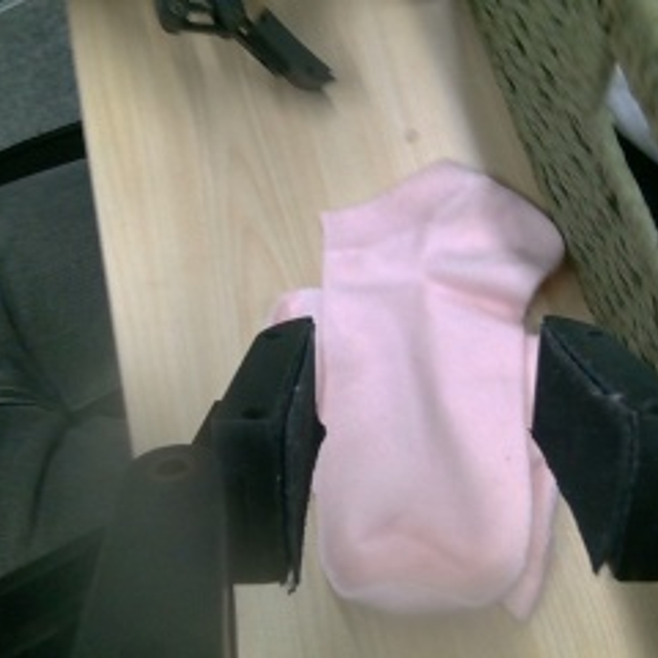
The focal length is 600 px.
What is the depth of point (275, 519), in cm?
7.5
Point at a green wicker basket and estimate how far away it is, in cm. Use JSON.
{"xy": [656, 300], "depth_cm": 16.1}
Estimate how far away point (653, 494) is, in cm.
7.3
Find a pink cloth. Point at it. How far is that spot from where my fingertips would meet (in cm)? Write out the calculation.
Where the fingertips would meet: pixel (421, 363), depth: about 11.2 cm
Pink cloth: pixel (434, 481), depth: about 22.1 cm
Ahead = object depth - fingertip depth = 22.1 - 11.2 = 10.9 cm
Right of the fingertips: about 1.3 cm
Down from the fingertips: about 5.0 cm
Distance = sqrt(ahead^2 + right^2 + down^2) = sqrt(10.9^2 + 1.3^2 + 5.0^2) = 12.1 cm
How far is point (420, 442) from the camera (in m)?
0.227
